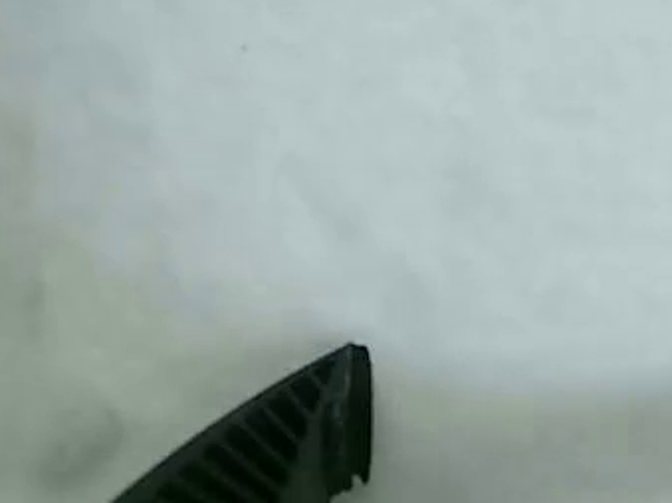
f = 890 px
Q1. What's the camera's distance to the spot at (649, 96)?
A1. 113 millimetres.

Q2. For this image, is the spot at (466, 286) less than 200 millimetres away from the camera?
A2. Yes.

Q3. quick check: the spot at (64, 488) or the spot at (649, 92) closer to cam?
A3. The spot at (649, 92).

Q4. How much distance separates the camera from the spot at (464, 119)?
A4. 118 millimetres.

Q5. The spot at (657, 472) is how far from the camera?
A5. 122 millimetres.

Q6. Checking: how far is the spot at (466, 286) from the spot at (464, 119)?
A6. 23 millimetres.

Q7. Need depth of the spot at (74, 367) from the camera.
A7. 134 millimetres.

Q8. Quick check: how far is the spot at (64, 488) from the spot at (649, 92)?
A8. 101 millimetres.

